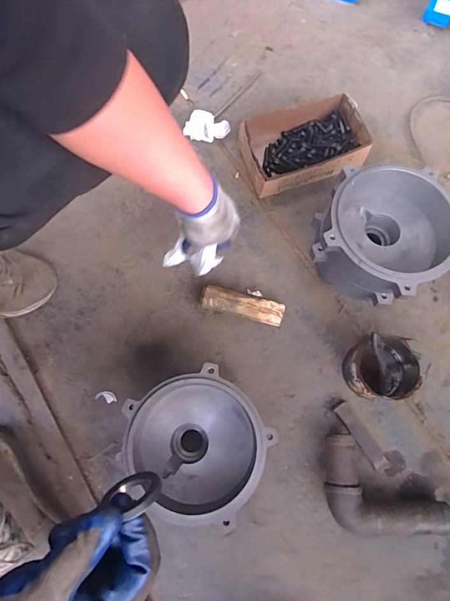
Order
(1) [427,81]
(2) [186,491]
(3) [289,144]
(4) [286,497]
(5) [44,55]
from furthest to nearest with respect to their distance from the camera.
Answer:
(1) [427,81] → (3) [289,144] → (4) [286,497] → (2) [186,491] → (5) [44,55]

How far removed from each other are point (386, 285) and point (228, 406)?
0.296m

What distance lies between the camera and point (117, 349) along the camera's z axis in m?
0.648

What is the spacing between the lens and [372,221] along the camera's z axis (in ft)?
2.019

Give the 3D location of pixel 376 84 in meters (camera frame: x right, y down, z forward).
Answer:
(0.349, -0.497, 0.844)

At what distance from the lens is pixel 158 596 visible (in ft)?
1.762

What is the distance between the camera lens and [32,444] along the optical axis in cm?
58.8

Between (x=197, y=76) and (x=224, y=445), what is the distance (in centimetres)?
77.0

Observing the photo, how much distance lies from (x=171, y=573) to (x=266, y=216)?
635 mm

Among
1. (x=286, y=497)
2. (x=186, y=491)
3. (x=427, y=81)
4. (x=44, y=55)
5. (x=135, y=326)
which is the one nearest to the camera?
(x=44, y=55)

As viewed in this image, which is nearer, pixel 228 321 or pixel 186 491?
pixel 186 491

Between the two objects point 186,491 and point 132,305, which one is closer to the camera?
point 186,491

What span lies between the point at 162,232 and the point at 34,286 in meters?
0.249

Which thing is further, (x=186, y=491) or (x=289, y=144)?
(x=289, y=144)

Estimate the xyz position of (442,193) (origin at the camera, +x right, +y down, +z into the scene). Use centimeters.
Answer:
(33.0, -16.1, 55.0)

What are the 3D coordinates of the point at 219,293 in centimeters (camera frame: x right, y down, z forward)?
(-0.9, -1.1, 63.2)

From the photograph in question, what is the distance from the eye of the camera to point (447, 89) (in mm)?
825

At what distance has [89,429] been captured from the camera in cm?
61.0

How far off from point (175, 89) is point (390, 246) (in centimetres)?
38.7

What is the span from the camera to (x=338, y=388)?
0.624m

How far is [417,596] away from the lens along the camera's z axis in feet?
1.758

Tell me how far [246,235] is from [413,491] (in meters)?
0.530

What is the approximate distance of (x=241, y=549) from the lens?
0.558m
